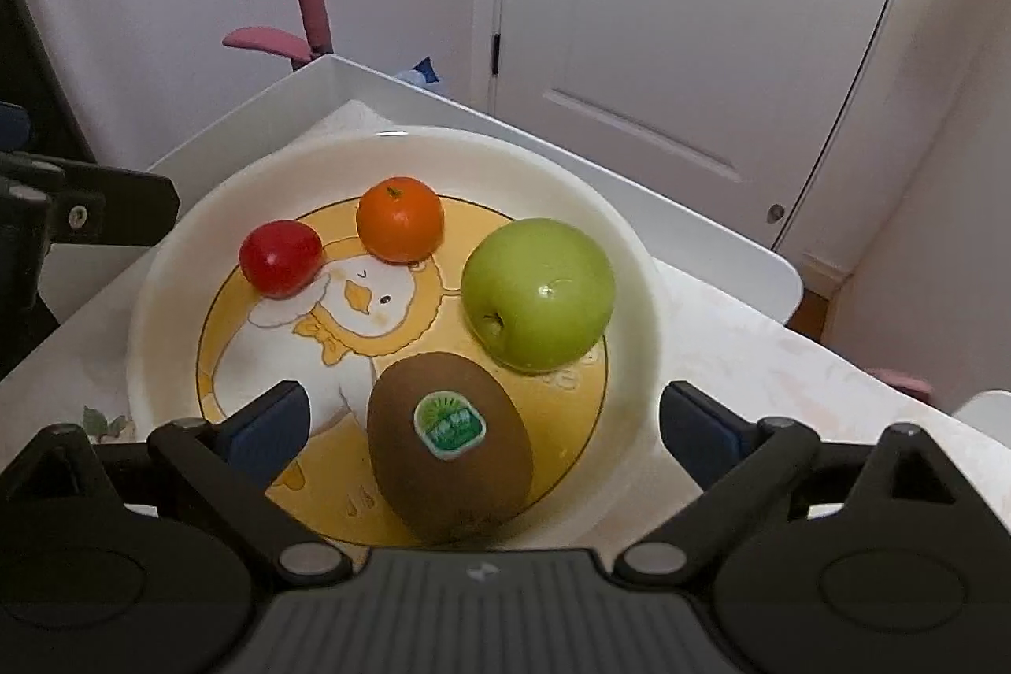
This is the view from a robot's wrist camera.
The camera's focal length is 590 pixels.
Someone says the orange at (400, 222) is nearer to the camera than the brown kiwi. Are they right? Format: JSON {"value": "no"}
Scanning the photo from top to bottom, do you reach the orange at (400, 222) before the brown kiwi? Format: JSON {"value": "yes"}
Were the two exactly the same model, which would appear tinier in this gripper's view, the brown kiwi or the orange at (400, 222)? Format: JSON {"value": "the orange"}
